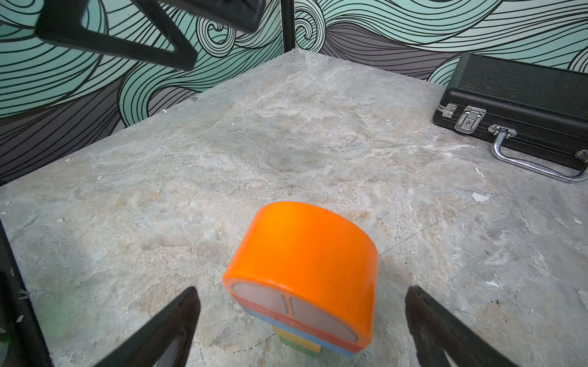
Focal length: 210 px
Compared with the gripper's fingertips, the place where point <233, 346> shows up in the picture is lower.
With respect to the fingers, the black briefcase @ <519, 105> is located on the right.
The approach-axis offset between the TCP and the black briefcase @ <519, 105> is 25.9cm.
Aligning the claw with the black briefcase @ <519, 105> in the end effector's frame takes 32.1cm to the right and 4.6cm up.
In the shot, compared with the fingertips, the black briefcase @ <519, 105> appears higher.
